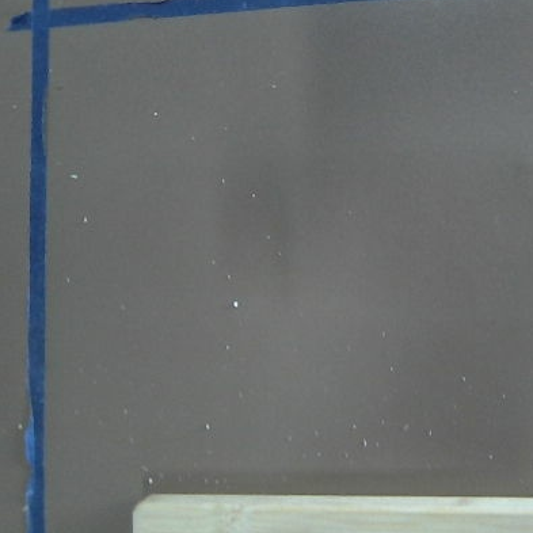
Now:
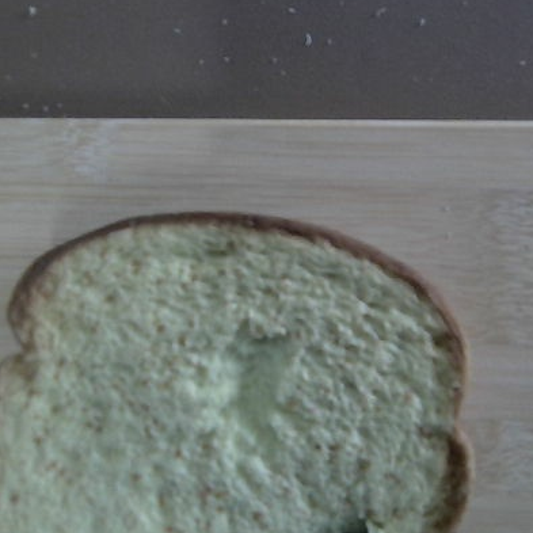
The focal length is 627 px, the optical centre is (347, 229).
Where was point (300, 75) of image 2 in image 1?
[351, 463]
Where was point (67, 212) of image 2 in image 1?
out of view
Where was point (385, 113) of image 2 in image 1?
[401, 485]
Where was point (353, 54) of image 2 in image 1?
[380, 451]
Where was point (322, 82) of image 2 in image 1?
[363, 467]
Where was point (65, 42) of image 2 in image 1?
[218, 444]
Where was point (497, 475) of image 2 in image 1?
out of view
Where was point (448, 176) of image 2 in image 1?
out of view
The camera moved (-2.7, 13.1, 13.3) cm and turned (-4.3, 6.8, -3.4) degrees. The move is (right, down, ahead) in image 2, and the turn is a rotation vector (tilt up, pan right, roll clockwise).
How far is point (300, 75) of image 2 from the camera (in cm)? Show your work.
Same point in image 1: (351, 463)
Lens distortion: small
Without the rotation = (351, 463) rotated by (4.3, -6.8, 3.4) degrees = (265, 410)
Disparity in y = 410 − 75 = 335 px
Pixels from centre = 410 − 229 = 181 px
Depth = (focal length × move down − pixels from centre × move ahead) ÷ disparity = (627 × 13.1 − 181 × 13.3) ÷ 335 = (8213.7 − 2407.3) ÷ 335 = 5806.4 ÷ 335 = 17.3 cm
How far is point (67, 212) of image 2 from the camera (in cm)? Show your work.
Same point in image 1: out of view, so can't triangulate
Depth by eye ≈ 15.9 cm
